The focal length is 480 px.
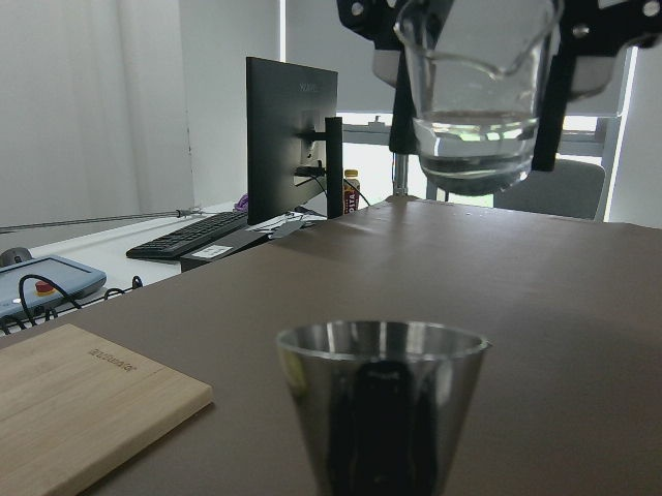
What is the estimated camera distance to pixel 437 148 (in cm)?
15.7

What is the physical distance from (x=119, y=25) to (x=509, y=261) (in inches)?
88.65

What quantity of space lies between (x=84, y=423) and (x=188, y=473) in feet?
0.343

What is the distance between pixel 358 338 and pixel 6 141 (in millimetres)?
2632

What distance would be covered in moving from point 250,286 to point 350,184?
2.303 feet

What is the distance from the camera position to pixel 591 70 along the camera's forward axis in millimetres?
159

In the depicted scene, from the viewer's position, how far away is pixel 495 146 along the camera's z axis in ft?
0.496

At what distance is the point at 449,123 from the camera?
15.2cm

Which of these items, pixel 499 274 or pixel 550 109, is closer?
pixel 550 109

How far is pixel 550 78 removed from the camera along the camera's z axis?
0.163 meters

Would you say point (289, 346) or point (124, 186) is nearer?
point (289, 346)

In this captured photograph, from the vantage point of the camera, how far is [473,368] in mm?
124

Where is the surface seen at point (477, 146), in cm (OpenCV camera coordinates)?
(4.6, -3.3, 15.2)

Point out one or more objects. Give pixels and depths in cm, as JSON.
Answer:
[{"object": "cup", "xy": [381, 403], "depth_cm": 10.3}, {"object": "pitcher", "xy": [479, 113], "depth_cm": 14.9}]

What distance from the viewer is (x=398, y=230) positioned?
1.046m

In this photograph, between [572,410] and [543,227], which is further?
[543,227]

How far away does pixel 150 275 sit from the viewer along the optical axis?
1052 mm

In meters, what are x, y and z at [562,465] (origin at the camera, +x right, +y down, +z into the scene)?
(0.181, 0.169, 0.377)
